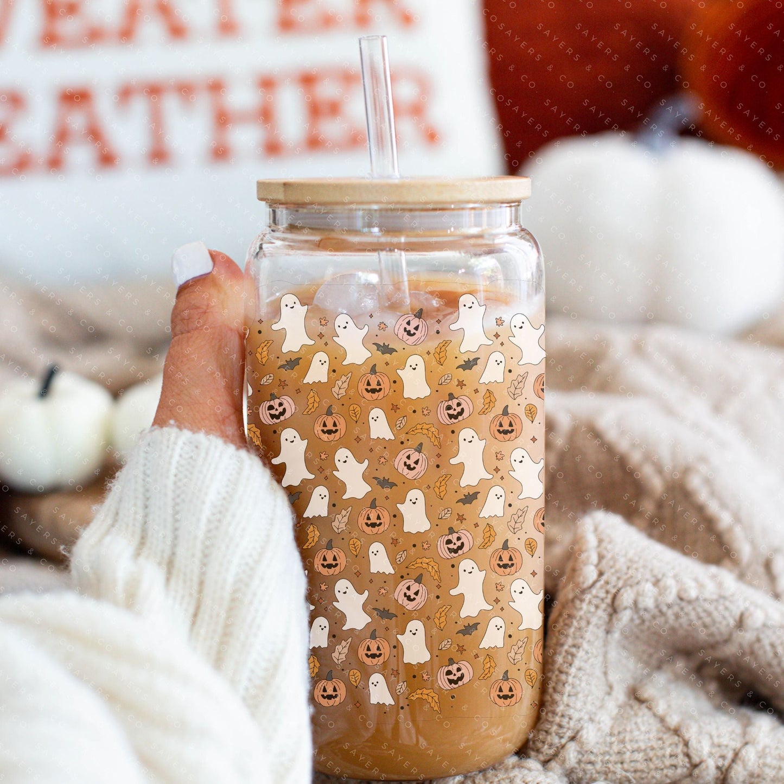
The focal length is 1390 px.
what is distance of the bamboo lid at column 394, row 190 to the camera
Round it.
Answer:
Somewhere near 34 cm.
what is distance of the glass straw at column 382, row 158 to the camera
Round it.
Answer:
Somewhere near 39 cm.
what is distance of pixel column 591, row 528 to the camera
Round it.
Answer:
Somewhere near 42 cm.
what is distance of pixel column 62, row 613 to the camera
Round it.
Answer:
Somewhere near 33 cm.
